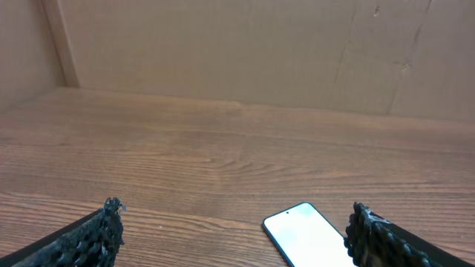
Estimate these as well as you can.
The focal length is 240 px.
**Work out how the tool tip must move in its own frame to touch the phone. Give it in inches.**
3.1 right, 6.0 down, 4.8 forward

